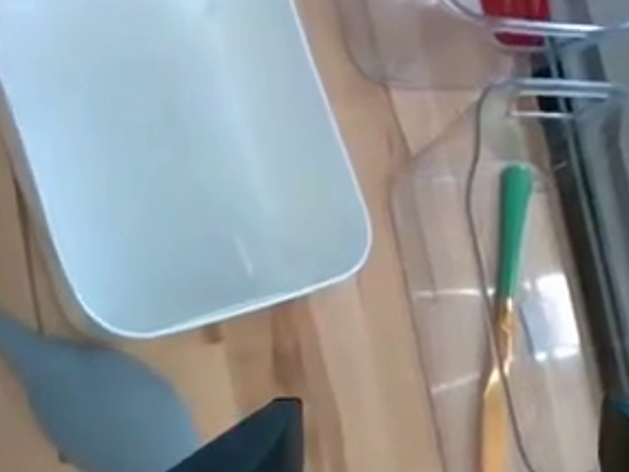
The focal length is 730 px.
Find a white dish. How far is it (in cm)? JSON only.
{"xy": [189, 182], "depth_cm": 38.7}
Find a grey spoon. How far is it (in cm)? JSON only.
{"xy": [116, 419], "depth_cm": 34.8}
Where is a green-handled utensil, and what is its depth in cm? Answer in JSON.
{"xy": [519, 173], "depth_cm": 50.7}
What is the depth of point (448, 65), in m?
0.500
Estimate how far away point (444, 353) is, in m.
0.457
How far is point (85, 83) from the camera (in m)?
0.368
